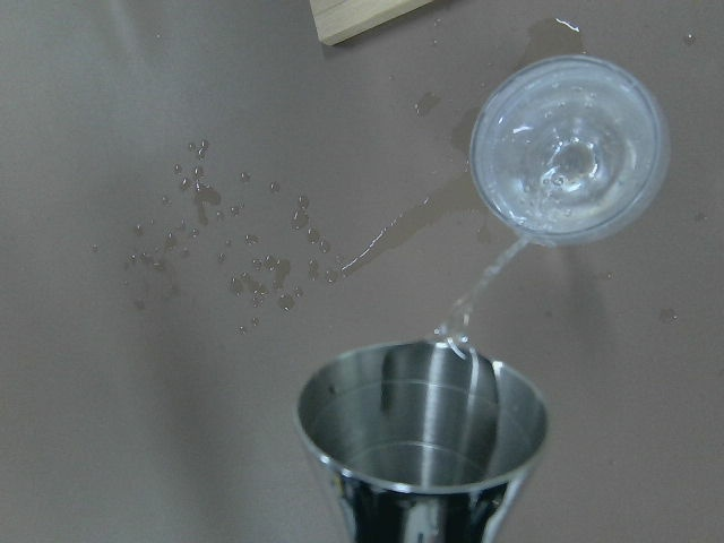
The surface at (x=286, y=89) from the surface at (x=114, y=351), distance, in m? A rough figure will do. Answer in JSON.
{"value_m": 0.35}
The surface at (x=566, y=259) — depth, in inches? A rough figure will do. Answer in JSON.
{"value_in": 15}
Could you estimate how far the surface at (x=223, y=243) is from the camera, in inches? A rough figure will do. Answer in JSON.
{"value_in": 20}
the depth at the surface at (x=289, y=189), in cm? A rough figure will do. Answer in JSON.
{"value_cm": 46}
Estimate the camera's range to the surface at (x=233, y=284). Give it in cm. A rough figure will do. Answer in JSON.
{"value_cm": 50}
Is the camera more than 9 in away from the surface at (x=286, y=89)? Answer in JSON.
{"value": true}
